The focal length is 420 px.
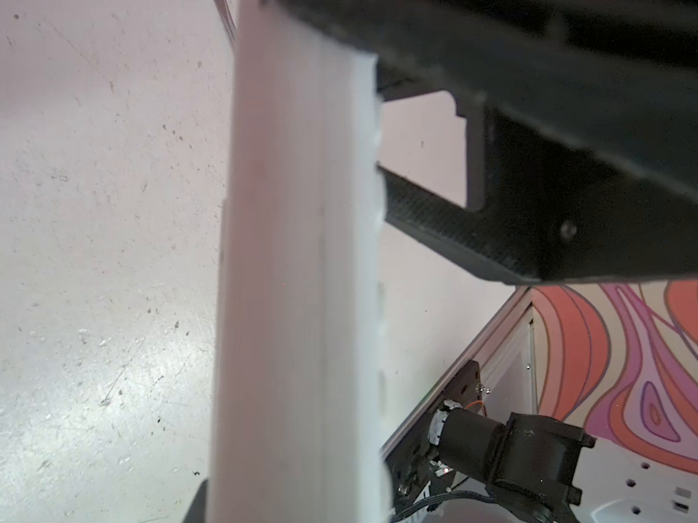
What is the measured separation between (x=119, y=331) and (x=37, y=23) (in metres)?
0.146

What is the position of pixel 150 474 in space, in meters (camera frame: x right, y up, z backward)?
(-0.120, -0.120, -0.233)

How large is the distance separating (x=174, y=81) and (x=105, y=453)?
0.200 m

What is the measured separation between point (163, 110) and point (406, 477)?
0.403m

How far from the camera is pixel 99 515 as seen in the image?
210mm

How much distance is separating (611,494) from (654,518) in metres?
0.026

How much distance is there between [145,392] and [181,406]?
0.027 m

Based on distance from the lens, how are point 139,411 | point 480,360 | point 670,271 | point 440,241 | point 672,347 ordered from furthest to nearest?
point 672,347 → point 480,360 → point 139,411 → point 440,241 → point 670,271

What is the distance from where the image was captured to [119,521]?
0.219 metres

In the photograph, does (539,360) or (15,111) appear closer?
(15,111)

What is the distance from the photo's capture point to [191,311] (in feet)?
0.807

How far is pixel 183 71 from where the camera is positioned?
9.04 inches

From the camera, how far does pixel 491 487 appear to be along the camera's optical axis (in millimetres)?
421

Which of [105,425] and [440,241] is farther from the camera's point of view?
[105,425]

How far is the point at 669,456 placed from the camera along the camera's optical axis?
715mm

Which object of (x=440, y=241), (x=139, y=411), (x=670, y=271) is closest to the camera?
(x=670, y=271)

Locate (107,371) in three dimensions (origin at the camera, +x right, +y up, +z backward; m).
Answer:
(-0.132, -0.056, -0.207)

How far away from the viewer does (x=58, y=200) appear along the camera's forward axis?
0.182 meters

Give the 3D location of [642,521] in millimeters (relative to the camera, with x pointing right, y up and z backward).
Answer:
(209, -180, -354)

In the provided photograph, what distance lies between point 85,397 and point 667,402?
760 millimetres

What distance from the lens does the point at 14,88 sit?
0.540ft

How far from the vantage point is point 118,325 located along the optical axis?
21.0cm

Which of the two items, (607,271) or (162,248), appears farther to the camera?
(162,248)
